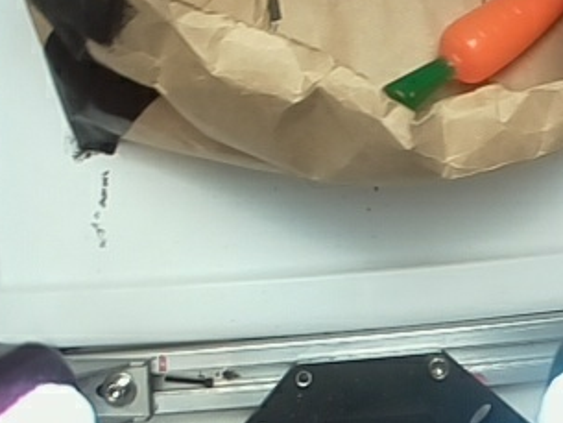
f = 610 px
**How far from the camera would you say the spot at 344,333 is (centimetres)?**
About 29.0 centimetres.

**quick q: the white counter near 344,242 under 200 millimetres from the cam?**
No.

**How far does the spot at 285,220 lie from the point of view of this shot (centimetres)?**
About 28.9 centimetres.

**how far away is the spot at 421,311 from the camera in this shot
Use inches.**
About 11.3 inches.

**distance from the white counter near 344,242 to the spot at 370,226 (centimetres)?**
About 1.4 centimetres.

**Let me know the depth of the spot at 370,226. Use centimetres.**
About 28.8 centimetres.

